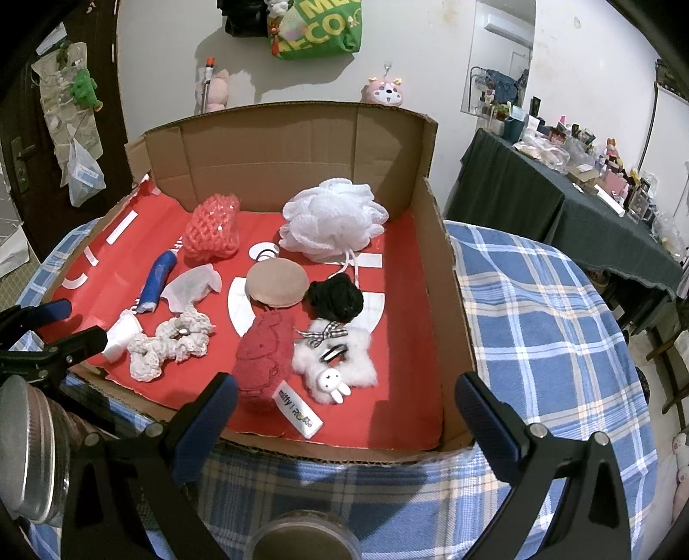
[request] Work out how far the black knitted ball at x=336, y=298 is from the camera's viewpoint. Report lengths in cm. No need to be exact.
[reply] Estimated at 19 cm.
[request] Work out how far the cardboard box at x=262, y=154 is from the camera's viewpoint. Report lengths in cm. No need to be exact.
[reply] Estimated at 25 cm.
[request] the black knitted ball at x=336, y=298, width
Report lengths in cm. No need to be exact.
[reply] 4 cm or so.
